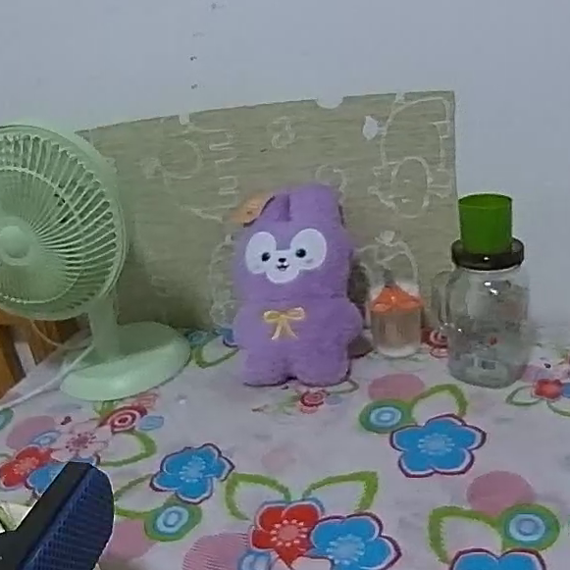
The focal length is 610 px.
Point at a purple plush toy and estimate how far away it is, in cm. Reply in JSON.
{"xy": [296, 323], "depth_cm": 62.6}
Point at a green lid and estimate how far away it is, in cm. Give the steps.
Position in the image: (482, 212)
Opposite edges: (484, 193), (486, 254)
Size in pixels = sqrt((486 - 484)^2 + (254 - 193)^2) = 61 px
Real size: about 5.8 cm
Distance = focal length * real size / size in pixels = 610 * 5.8 / 61 = 58.0 cm
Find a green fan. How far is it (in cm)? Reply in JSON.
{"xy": [34, 221], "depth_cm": 52.7}
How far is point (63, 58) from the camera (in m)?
0.686
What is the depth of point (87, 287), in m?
0.584
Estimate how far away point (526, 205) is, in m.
0.666
